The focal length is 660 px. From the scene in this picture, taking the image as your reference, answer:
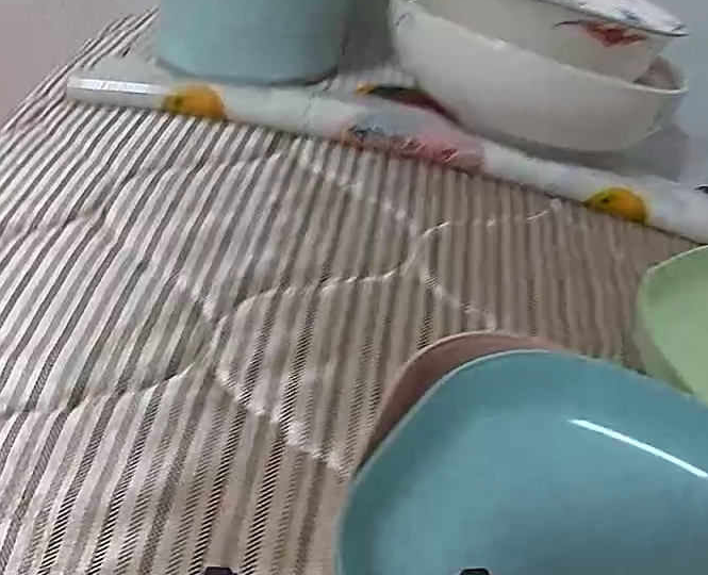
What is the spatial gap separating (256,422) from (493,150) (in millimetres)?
213

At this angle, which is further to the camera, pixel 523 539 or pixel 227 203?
pixel 227 203

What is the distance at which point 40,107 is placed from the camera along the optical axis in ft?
1.20

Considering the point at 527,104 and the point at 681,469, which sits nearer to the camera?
the point at 681,469

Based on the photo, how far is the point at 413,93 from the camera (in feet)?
1.41

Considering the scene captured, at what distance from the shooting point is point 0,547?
176 mm

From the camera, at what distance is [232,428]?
22.5 cm

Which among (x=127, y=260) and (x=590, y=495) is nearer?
(x=590, y=495)

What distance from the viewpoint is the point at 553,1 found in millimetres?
310

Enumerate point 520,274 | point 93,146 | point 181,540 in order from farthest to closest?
point 93,146
point 520,274
point 181,540

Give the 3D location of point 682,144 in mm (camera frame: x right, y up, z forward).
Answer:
(265, 128, 481)

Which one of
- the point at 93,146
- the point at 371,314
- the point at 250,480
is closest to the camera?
the point at 250,480

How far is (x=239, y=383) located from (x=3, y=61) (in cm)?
49.1

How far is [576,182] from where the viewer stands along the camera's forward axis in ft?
1.17

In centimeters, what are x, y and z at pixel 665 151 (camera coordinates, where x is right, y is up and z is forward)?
(23.7, 11.4, 45.9)

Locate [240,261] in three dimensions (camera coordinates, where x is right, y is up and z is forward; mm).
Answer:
(-50, 12, 288)

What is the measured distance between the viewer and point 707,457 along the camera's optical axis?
0.20 meters

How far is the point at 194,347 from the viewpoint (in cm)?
25.0

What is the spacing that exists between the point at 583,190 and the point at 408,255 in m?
0.12

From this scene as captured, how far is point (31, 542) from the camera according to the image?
0.18 metres

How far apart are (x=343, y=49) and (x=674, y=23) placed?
0.24 metres

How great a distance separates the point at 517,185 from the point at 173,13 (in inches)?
9.31

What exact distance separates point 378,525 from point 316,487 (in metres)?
0.03
